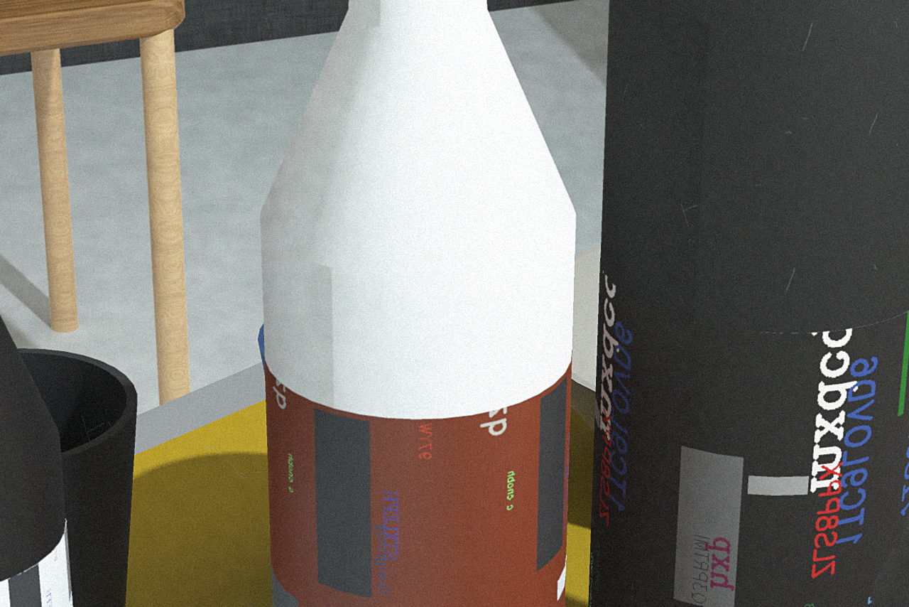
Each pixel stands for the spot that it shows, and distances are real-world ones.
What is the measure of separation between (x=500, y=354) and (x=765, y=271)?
0.240 feet

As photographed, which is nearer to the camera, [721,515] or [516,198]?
[516,198]

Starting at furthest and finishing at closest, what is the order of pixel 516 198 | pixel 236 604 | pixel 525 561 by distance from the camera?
pixel 236 604 > pixel 525 561 > pixel 516 198

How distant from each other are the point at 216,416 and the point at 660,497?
0.30m

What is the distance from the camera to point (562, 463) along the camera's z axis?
0.57 meters

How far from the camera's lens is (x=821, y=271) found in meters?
0.56

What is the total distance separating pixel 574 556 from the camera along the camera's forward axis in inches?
30.30

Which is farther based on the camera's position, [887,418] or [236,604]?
[236,604]

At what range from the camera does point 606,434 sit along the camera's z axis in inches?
24.03

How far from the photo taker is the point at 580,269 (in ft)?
2.84

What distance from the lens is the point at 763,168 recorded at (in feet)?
1.80

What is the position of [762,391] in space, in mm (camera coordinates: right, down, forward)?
(77, 22, 572)

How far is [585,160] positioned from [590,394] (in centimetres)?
207.7

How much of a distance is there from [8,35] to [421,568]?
1.34 metres

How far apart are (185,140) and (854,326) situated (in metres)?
2.37

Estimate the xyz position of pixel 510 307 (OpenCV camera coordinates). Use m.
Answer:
(0.013, 0.001, 0.529)

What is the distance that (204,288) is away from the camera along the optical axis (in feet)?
8.11

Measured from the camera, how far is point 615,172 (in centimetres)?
58.1

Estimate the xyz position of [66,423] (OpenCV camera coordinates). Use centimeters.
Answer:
(-11.4, 3.5, 67.3)

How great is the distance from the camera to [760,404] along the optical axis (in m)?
0.57

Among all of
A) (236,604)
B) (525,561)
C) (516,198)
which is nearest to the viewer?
(516,198)

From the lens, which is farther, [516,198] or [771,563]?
[771,563]
